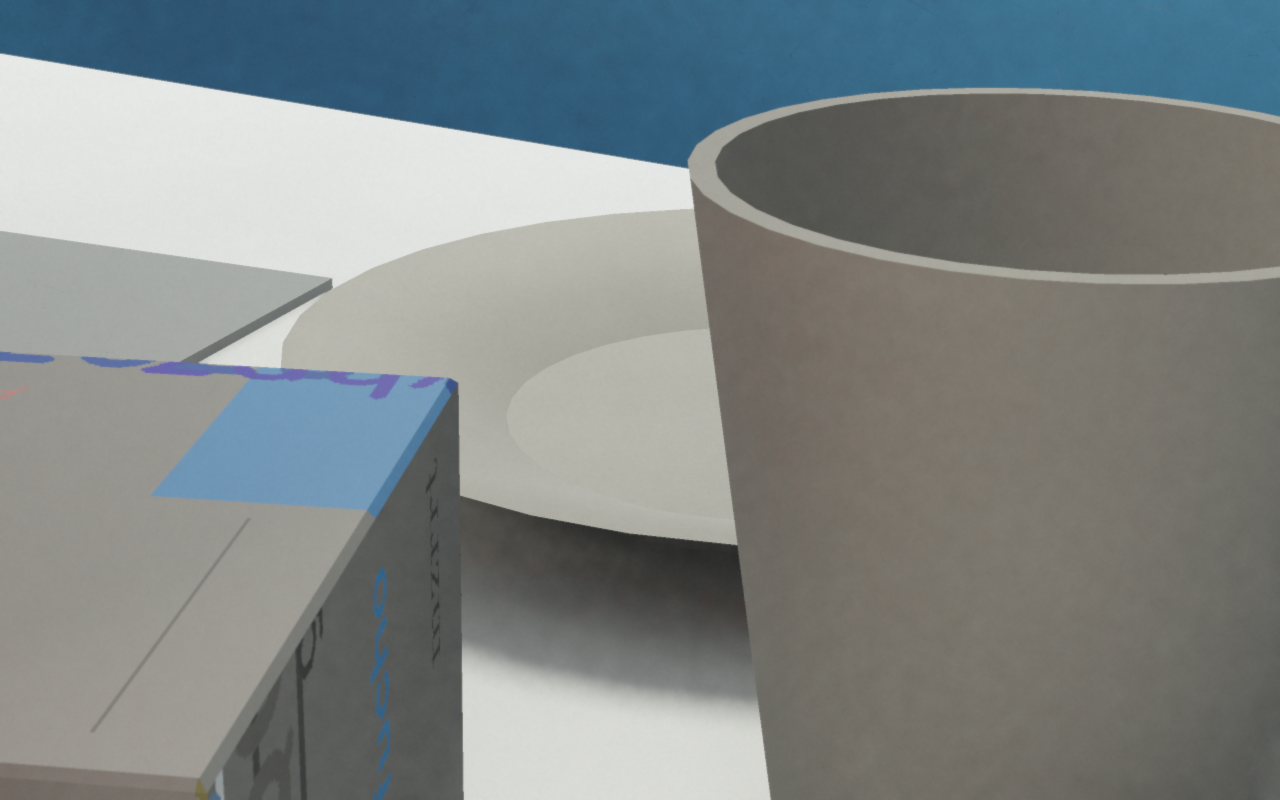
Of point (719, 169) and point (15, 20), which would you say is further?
point (15, 20)

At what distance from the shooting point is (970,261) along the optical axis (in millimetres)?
310

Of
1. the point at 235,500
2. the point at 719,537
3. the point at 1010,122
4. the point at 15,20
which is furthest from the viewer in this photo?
the point at 15,20

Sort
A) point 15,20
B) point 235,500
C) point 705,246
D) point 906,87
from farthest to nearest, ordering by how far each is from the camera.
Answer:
point 15,20
point 906,87
point 705,246
point 235,500

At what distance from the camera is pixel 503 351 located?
448 millimetres

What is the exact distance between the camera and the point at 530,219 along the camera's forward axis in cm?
55.5

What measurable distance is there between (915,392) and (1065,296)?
0.02m

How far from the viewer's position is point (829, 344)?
0.25m

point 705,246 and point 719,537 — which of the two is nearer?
point 705,246

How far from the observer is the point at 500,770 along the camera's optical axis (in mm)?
316

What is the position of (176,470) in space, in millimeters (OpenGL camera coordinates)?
(-45, -7, -244)

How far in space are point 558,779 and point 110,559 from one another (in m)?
0.10

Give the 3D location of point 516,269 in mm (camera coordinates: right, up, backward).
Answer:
(-23, 25, -474)

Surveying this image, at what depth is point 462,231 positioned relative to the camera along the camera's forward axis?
1.790ft

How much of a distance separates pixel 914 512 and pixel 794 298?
25mm

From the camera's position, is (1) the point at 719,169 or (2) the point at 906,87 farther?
(2) the point at 906,87

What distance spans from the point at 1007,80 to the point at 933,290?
0.55 m

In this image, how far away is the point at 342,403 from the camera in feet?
0.86

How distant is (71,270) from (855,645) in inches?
11.28

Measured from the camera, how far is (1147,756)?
0.26m

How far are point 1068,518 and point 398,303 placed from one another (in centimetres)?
22.4

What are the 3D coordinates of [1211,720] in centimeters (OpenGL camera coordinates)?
(6.0, -3.3, -26.0)

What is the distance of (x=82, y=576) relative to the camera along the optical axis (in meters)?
0.22
